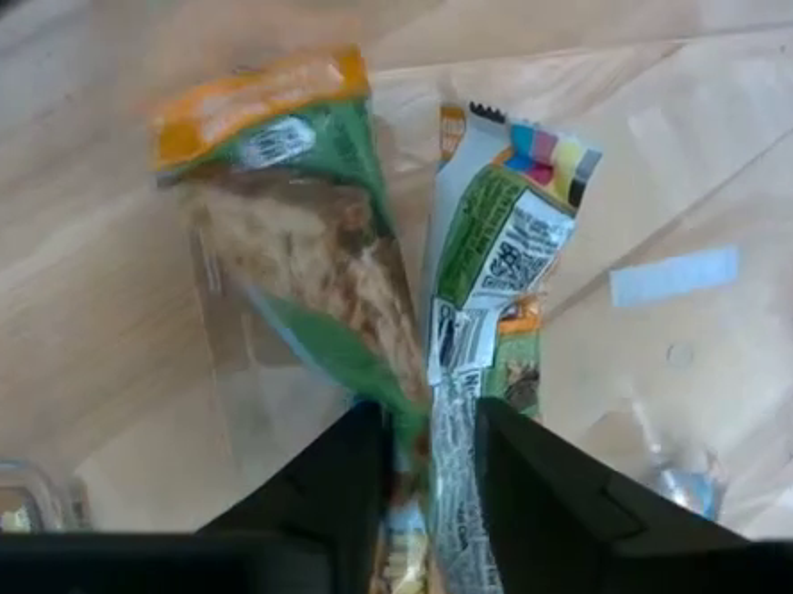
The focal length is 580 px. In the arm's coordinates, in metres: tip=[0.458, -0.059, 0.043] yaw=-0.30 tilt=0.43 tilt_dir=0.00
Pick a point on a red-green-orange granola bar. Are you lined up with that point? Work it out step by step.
Red-green-orange granola bar: pixel (492, 295)
Where the gripper would land: (432, 427)
Gap right in the image ≈ 0.009 m
Gap up in the image ≈ 0.025 m
Image right, in the arm's axes = (cos(yaw), sin(yaw)) = (cos(-0.30), sin(-0.30)) = (0.955, -0.296)
Image up, in the arm's axes = (-sin(yaw), cos(yaw)) = (0.296, 0.955)
Move = gap right × image right + gap up × image up = 0.009 × (0.955, -0.296) + 0.025 × (0.296, 0.955) = (0.016, 0.021) m
New position = tip + move = (0.458, -0.059) + (0.016, 0.021) = (0.474, -0.038) m
Distance to move = √(0.016² + 0.021²) = 0.026 m
Lined up (within 0.02 m)? 0.026 ≥ 0.02, so no
